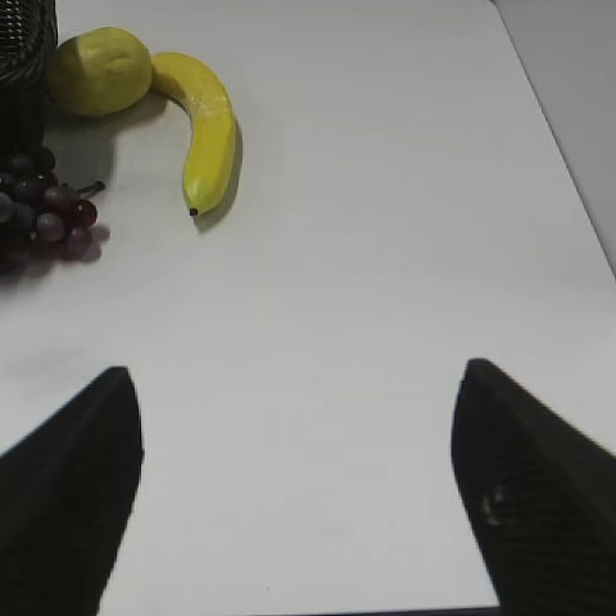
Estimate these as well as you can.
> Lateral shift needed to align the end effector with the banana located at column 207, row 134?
Left: 2.5 inches.
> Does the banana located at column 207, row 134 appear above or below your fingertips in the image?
Above.
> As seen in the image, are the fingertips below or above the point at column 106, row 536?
Above.
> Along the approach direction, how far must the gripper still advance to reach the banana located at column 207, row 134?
14.7 inches.
